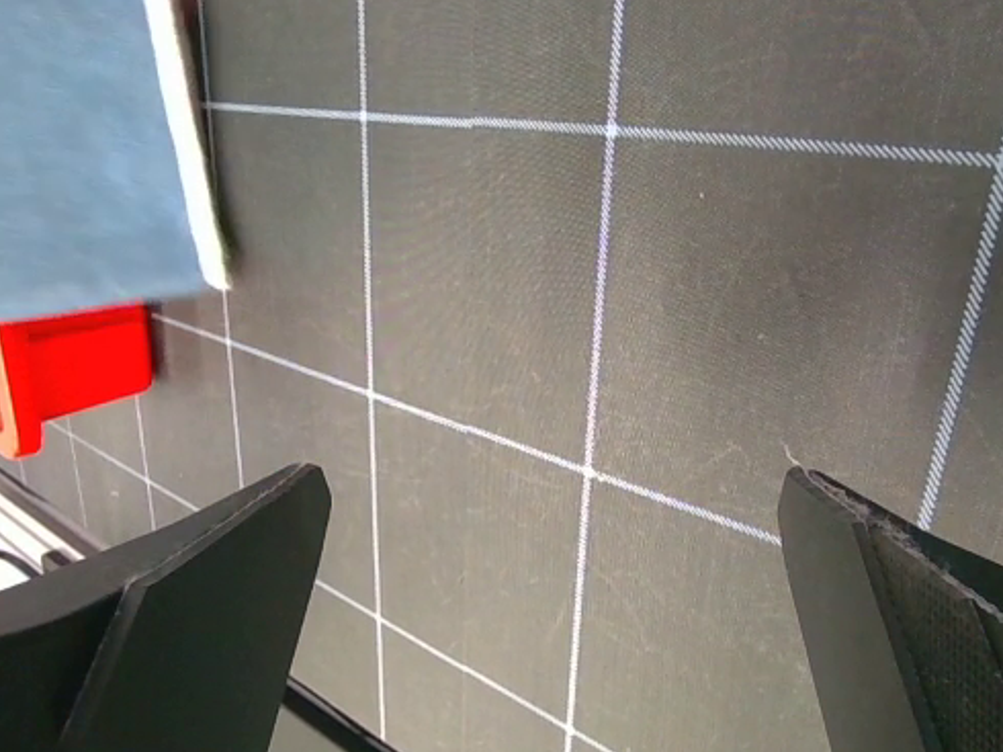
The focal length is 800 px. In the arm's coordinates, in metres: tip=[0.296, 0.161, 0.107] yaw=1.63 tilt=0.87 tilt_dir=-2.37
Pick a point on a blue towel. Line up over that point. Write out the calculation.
Blue towel: at (58, 187)
Where the gripper would land: (763, 384)
Offset right in the picture: about -0.293 m
Offset up in the picture: about 0.049 m
Picture right, in the arm's axes = (cos(yaw), sin(yaw)) = (cos(1.63), sin(1.63)) = (-0.059, 0.998)
Picture up, in the arm's axes = (-sin(yaw), cos(yaw)) = (-0.998, -0.059)
Move = offset right * picture right + offset up * picture up = -0.293 * (-0.059, 0.998) + 0.049 * (-0.998, -0.059) = (-0.032, -0.295) m
Goal = tip + move = (0.296, 0.161) + (-0.032, -0.295) = (0.264, -0.134) m
Length of the move = sqrt((-0.032)^2 + (-0.295)^2) = 0.297 m
Already lined up (within 0.02 m)? 0.297 >= 0.02, so no
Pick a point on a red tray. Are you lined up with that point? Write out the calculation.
Red tray: at (3, 378)
Where the gripper would land: (763, 384)
Offset right in the picture: about -0.334 m
Offset up in the picture: about -0.036 m
Picture right, in the arm's axes = (cos(yaw), sin(yaw)) = (cos(1.63), sin(1.63)) = (-0.059, 0.998)
Picture up, in the arm's axes = (-sin(yaw), cos(yaw)) = (-0.998, -0.059)
Move = offset right * picture right + offset up * picture up = -0.334 * (-0.059, 0.998) + (-0.036) * (-0.998, -0.059) = (0.056, -0.331) m
Goal = tip + move = (0.296, 0.161) + (0.056, -0.331) = (0.352, -0.170) m
Length of the move = sqrt(0.056^2 + (-0.331)^2) = 0.336 m
Lined up (within 0.02 m)? 0.336 >= 0.02, so no
